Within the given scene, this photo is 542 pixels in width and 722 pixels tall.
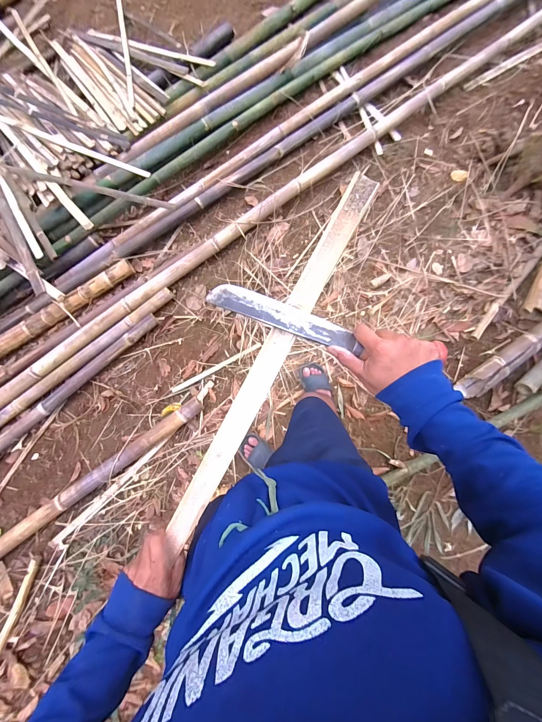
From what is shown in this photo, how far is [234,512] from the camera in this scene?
422 millimetres

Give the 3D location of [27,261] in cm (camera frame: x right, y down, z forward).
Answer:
(-100.8, -41.3, 126.9)

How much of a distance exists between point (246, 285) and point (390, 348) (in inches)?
45.80

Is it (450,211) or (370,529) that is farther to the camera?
(450,211)

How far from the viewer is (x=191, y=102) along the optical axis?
1500 mm

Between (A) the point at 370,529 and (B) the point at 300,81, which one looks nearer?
(A) the point at 370,529

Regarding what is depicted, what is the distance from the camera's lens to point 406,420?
0.40 metres

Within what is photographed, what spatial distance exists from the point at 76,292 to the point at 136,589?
136.3 centimetres

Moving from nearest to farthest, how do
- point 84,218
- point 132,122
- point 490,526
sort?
point 490,526 < point 84,218 < point 132,122

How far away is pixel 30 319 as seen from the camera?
54.24 inches

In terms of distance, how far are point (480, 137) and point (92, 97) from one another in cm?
204.7

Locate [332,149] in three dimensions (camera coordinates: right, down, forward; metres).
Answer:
(0.319, -1.087, 1.575)

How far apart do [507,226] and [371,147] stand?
800mm

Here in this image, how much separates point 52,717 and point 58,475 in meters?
1.18

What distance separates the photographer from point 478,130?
1.65 meters

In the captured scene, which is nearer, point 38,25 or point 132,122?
point 132,122

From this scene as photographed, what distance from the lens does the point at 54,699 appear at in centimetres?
35.7

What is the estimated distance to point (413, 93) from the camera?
1658mm

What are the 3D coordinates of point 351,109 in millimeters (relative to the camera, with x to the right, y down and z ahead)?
(418, -1317, 1599)

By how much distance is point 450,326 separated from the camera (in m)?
1.43

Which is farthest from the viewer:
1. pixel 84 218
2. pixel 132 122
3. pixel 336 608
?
pixel 132 122

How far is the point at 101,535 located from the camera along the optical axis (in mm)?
1263

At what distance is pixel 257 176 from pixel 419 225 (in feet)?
2.81
